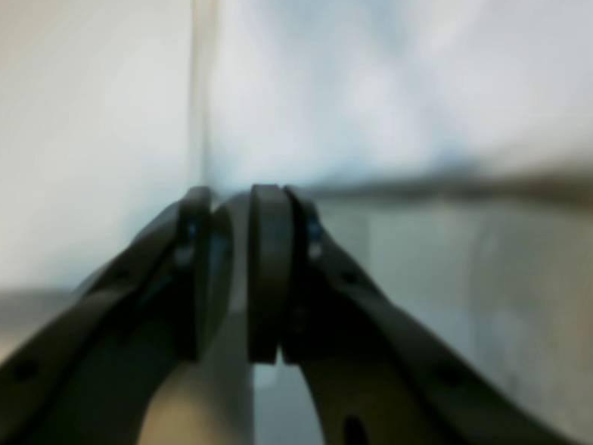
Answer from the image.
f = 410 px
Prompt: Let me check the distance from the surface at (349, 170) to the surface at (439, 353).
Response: 0.091 metres.

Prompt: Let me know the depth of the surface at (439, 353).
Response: 0.066 metres.

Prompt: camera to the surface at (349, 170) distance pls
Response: 0.149 metres.

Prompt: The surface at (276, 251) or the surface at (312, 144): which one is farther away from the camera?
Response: The surface at (312, 144).

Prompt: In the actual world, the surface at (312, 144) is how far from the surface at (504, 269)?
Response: 0.089 metres.

